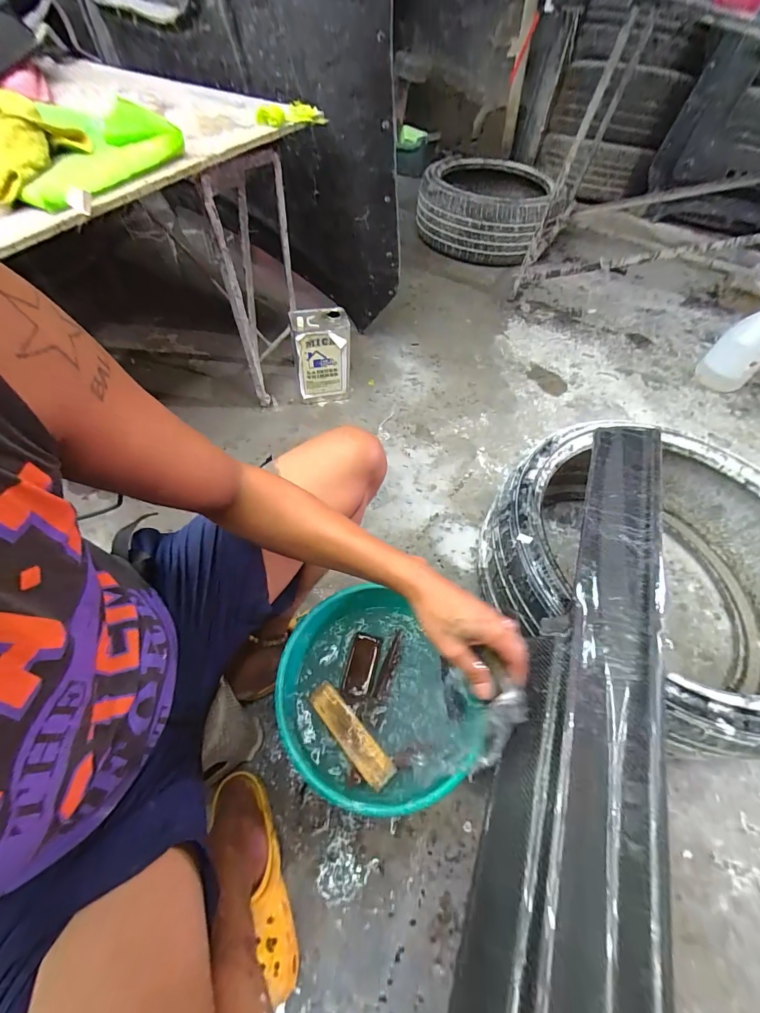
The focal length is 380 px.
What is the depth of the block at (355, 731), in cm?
53.2
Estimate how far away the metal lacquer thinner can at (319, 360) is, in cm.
114.1
